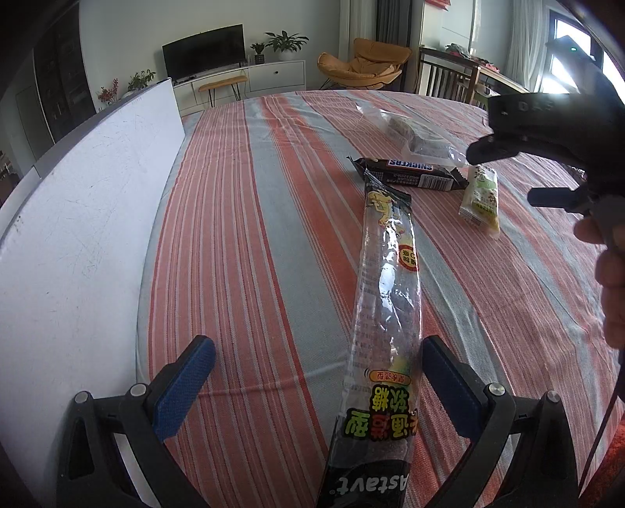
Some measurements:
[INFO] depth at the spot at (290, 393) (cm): 10.0
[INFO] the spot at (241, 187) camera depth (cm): 19.0
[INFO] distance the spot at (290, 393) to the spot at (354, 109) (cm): 39.1
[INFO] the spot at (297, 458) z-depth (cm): 8.2
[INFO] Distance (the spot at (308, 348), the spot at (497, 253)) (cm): 15.8
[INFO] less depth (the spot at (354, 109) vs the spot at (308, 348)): spot at (308, 348)
